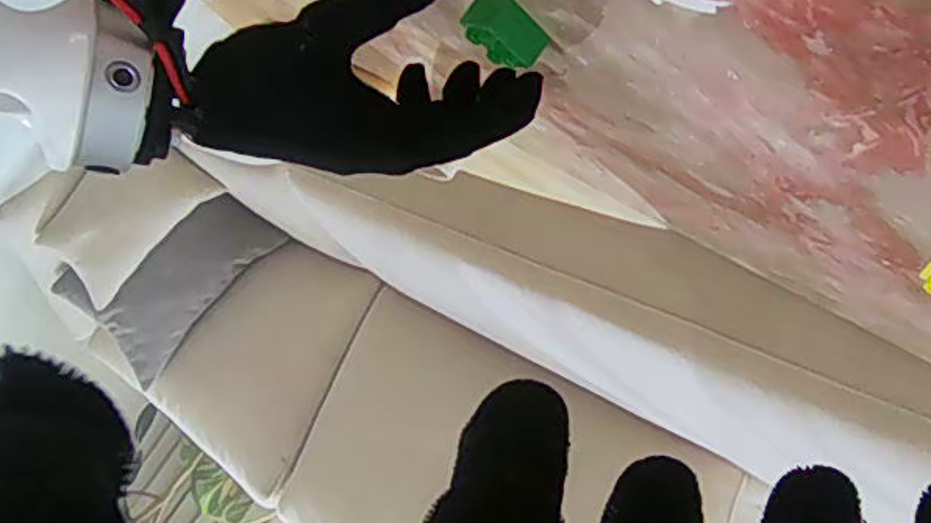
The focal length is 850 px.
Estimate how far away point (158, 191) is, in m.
0.978
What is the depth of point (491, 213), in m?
0.762
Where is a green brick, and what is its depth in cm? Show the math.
Location: (502, 28)
Opposite edges: (472, 2), (535, 60)
Span in the image = sqrt((535 - 472)^2 + (60 - 2)^2) = 86 px
Physical span: about 4.0 cm
Depth = focal length * physical span / span in the image = 850 * 4.0 / 86 = 39.5 cm
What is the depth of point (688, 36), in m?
0.320
